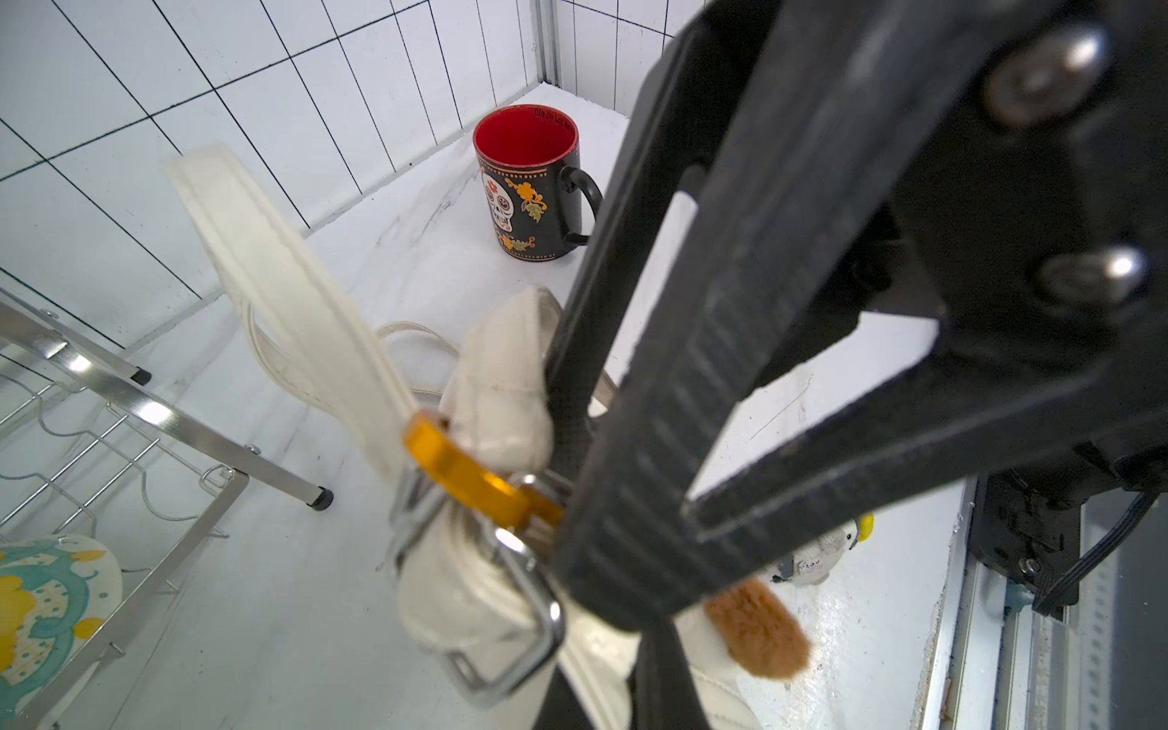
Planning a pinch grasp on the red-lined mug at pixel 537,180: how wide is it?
Somewhere near 9.6 centimeters.
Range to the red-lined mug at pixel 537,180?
The depth is 37.7 centimeters.
